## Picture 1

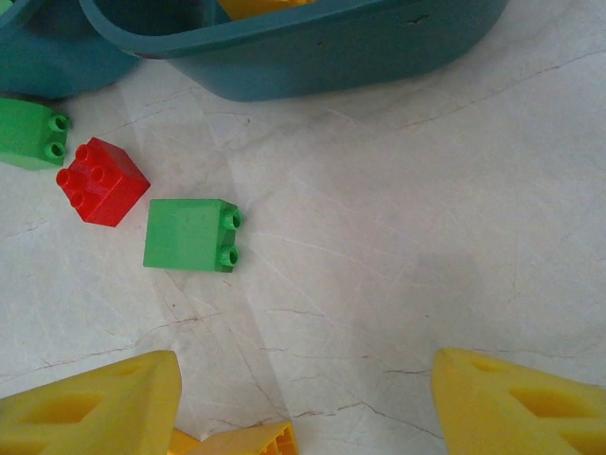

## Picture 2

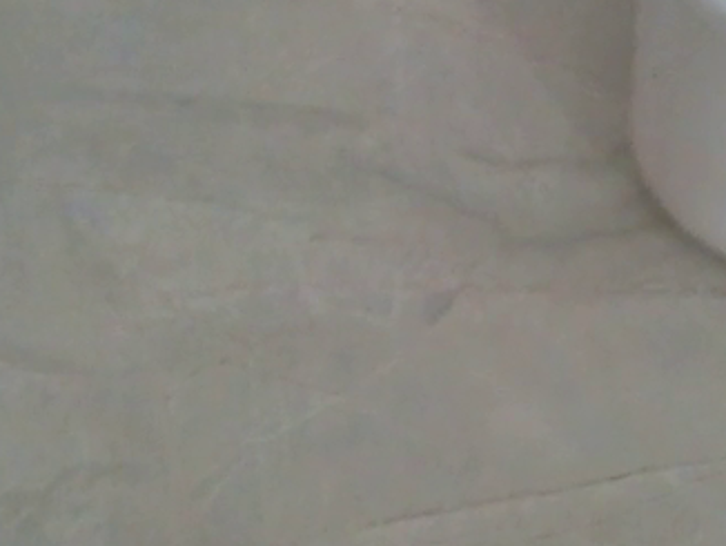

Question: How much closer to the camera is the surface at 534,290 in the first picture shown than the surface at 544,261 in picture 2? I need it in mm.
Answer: 66 mm

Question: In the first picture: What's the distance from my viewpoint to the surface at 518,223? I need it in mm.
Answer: about 134 mm

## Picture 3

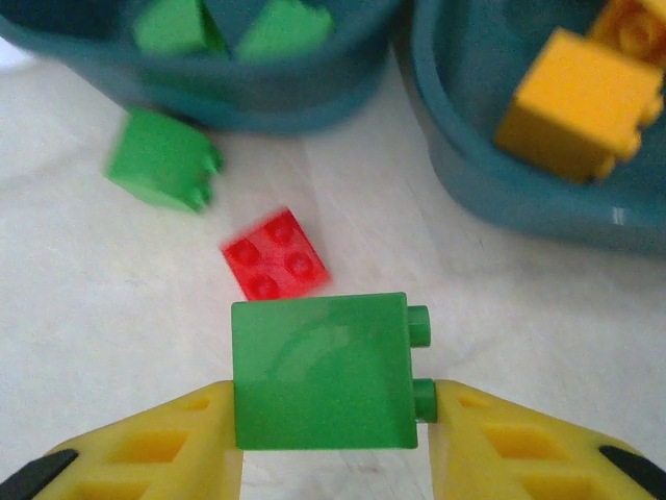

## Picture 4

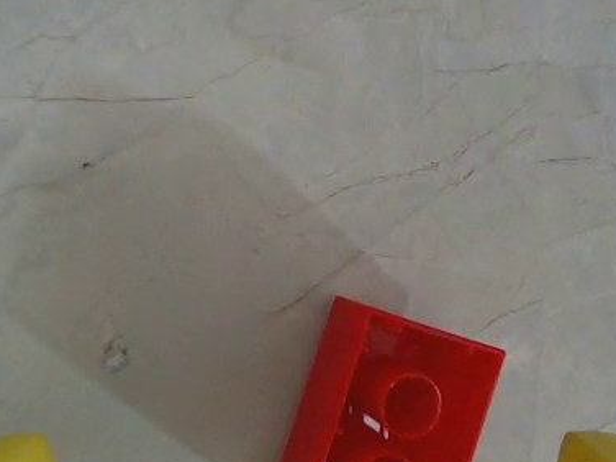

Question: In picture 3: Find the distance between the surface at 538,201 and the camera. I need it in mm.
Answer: about 105 mm

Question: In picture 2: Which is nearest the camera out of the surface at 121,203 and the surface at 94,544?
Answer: the surface at 94,544

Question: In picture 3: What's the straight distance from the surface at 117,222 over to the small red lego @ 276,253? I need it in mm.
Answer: about 88 mm

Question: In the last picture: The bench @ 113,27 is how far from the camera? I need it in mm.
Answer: about 129 mm

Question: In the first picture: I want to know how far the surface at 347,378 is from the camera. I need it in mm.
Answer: about 147 mm

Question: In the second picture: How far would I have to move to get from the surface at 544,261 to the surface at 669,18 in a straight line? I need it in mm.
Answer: about 57 mm

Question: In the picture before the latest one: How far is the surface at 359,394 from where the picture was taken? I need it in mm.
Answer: about 82 mm

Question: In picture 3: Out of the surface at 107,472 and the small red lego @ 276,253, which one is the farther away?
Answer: the small red lego @ 276,253

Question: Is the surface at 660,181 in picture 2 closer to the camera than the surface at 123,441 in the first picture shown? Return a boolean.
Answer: false

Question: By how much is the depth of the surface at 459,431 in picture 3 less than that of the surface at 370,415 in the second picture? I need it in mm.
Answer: 105 mm

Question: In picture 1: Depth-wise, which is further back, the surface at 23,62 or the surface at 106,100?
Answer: the surface at 106,100

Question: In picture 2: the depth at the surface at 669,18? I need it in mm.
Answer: about 162 mm

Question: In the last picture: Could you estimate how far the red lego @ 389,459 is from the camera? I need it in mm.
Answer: about 126 mm

